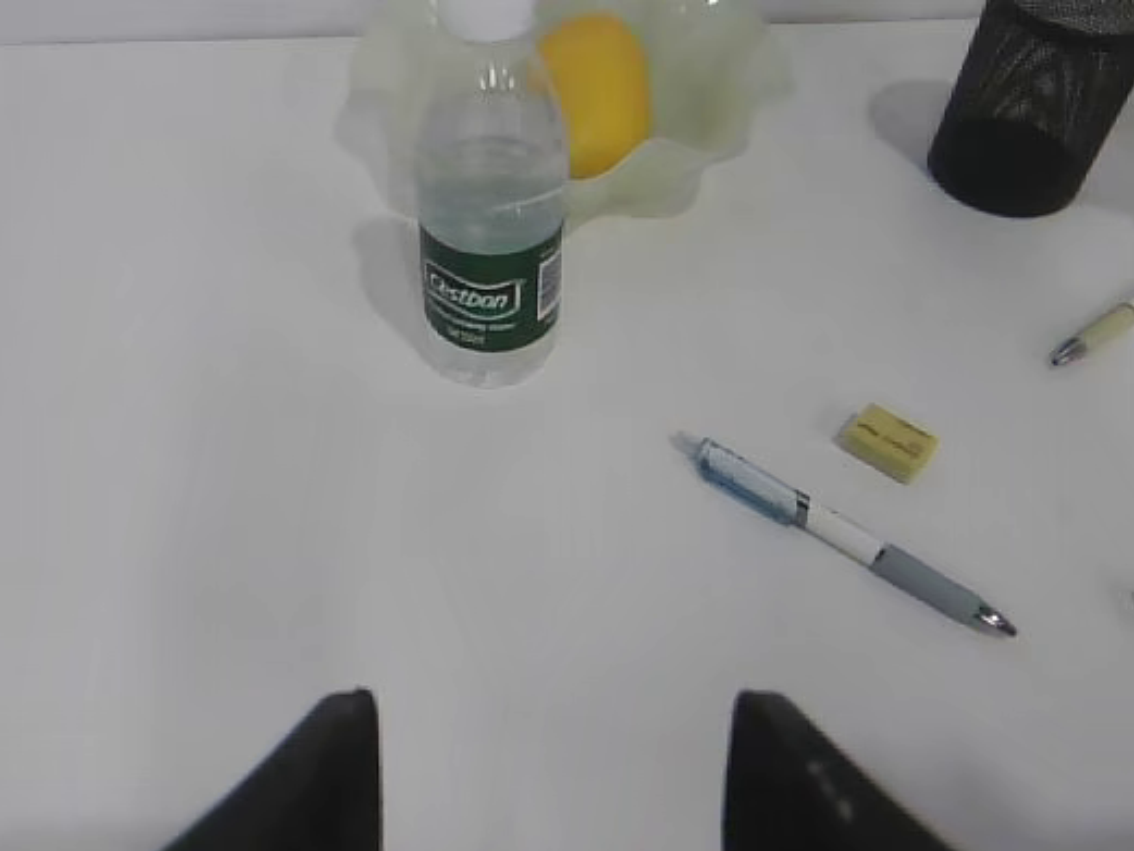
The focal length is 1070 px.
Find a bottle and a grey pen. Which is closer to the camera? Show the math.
Bottle: at (490, 146), depth ≈ 38.4 cm
Grey pen: at (723, 466), depth ≈ 44.1 cm
Comparison: 38.4 < 44.1
Closer: bottle
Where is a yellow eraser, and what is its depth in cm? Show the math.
Pixel: (878, 436)
Endpoints: (848, 422), (925, 462)
Apparent size = √((925 - 848)² + (462 - 422)²) = 87 px
Real size ≈ 3.5 cm
Distance from the camera = focal length × real size / apparent size = 1070 × 3.5 / 87 = 43.0 cm
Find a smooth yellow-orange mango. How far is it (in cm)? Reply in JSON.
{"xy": [593, 53], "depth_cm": 53.4}
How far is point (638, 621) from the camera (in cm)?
40.2
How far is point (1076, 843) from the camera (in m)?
0.355
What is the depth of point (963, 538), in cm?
42.9
